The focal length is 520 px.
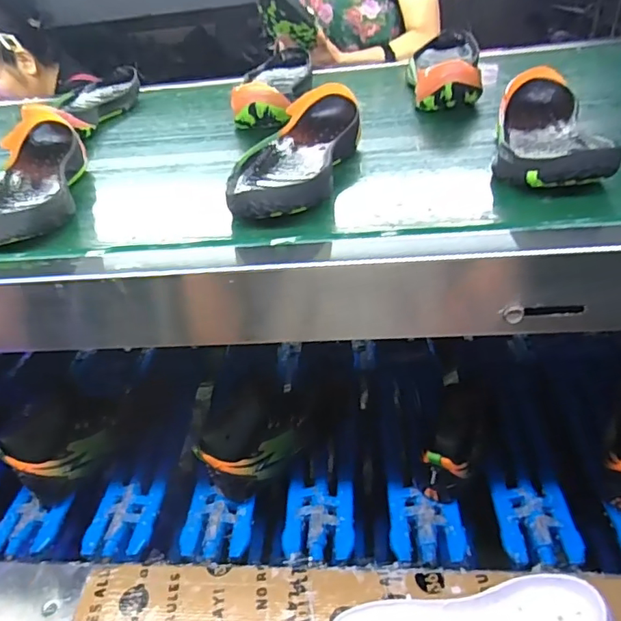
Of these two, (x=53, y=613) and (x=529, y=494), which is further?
(x=529, y=494)

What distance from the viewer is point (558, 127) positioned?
0.588 m

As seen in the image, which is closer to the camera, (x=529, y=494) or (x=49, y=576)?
(x=49, y=576)

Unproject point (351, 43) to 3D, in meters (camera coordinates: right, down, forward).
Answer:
(0.102, -0.667, 1.370)

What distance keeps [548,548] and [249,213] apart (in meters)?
0.553

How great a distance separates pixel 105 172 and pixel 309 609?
0.579 meters

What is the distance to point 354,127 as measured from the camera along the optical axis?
24.92 inches

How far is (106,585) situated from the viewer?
1.987 feet

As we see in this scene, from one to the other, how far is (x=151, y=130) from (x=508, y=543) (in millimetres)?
770

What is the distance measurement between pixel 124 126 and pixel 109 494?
57.3 cm

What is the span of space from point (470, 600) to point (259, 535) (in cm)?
45.2

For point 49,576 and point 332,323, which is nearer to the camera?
point 49,576

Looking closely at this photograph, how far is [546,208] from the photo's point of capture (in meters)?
0.486

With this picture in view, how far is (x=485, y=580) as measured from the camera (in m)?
0.580

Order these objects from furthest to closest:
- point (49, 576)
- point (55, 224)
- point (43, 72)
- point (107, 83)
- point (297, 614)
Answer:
point (43, 72), point (107, 83), point (49, 576), point (297, 614), point (55, 224)

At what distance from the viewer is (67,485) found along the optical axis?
74.6 cm

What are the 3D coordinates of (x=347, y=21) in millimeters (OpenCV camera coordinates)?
(88, -707, 1346)

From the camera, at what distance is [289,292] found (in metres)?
1.043

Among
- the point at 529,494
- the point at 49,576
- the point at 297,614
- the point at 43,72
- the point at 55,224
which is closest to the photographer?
the point at 55,224

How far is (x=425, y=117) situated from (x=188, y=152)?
340 mm

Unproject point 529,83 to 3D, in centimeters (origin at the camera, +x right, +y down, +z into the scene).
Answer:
(25.8, -26.5, 64.7)

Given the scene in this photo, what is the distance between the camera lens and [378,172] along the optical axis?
1.950 feet

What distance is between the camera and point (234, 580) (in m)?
0.598
